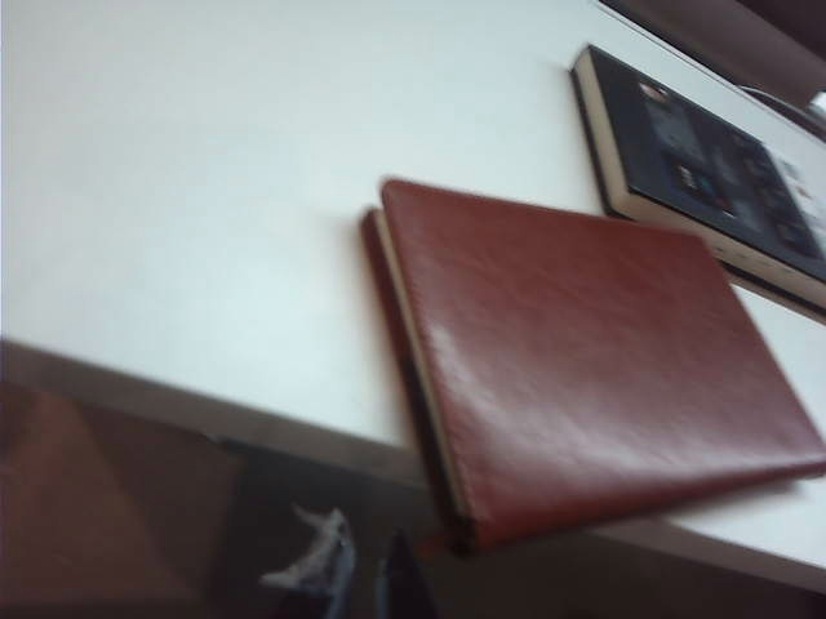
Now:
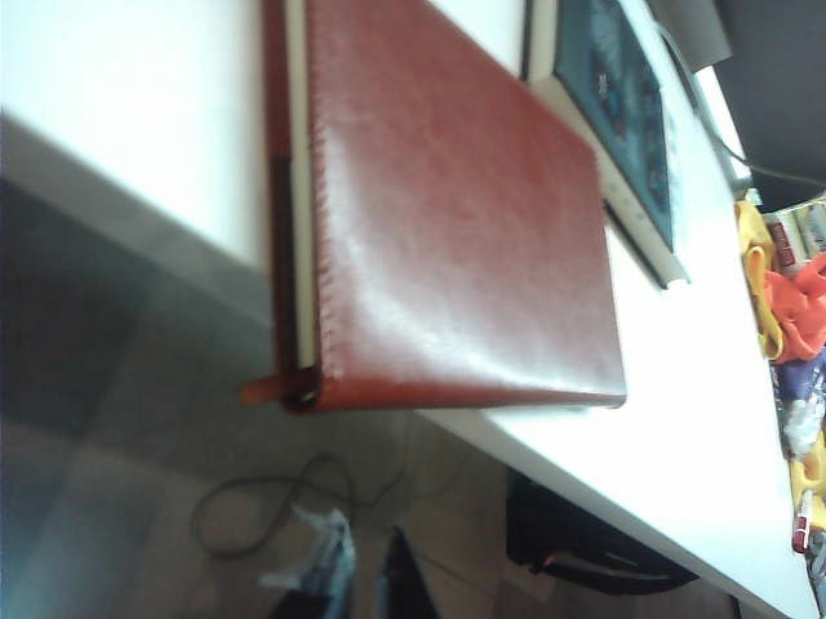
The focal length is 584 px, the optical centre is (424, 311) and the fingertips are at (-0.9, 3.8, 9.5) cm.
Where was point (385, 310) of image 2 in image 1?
[517, 450]
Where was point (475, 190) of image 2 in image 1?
[576, 322]
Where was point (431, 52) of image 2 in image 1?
[501, 233]
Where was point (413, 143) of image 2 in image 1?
[506, 308]
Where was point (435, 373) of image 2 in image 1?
[582, 491]
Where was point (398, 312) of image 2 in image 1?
[529, 449]
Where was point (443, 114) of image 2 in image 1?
[526, 274]
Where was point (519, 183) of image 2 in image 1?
[621, 299]
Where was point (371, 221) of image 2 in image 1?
[485, 382]
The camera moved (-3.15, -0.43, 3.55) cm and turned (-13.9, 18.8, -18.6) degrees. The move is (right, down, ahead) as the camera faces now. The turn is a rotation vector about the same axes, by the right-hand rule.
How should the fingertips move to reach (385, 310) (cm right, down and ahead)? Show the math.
In image 1: (517, 450)
Lens distortion: small
With the camera's turn undone = (517, 450) rotated by (13.9, -18.8, 18.6) degrees = (300, 299)
Parallax in x = 300 - 385 = -85 px
Pixels from centre = 300 - 424 = -124 px
Depth = (focal length * move right - pixels from centre * move ahead) / parallax = (584 * (-3.15) - (-124) * 3.55) / (-85) = (-1839.6 - (-440.2)) / (-85) = -1399.4 / (-85) = 16.5 cm
Right of the camera = (x - centre x) * depth / focal length = (385 - 424) * 16.5 / 584 = -1.1 cm
Down from the camera = (y - centre y) * depth / focal length = (310 - 311) * 16.5 / 584 = 0.0 cm
Offset = (right, down, depth) - fingertips = (-1.1, 0.0, 16.5) - (-0.9, 3.8, 9.5) = (-0.2, -3.8, 7.0) cm
Would the fingertips close on that exact spot? no
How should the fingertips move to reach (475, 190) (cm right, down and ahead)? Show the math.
In image 1: (576, 322)
Lens distortion: small
With the camera's turn undone = (576, 322) rotated by (13.9, -18.8, 18.6) degrees = (396, 198)
Parallax in x = 396 - 475 = -79 px
Pixels from centre = 396 - 424 = -28 px
Depth = (focal length * move right - pixels from centre * move ahead) / parallax = (584 * (-3.15) - (-28) * 3.55) / (-79) = (-1839.6 - (-99.4)) / (-79) = -1740.2 / (-79) = 22.0 cm
Right of the camera = (x - centre x) * depth / focal length = (475 - 424) * 22.0 / 584 = 1.9 cm
Down from the camera = (y - centre y) * depth / focal length = (190 - 311) * 22.0 / 584 = -4.6 cm
Offset = (right, down, depth) - fingertips = (1.9, -4.6, 22.0) - (-0.9, 3.8, 9.5) = (2.8, -8.4, 12.5) cm
Would the fingertips close on that exact spot? no
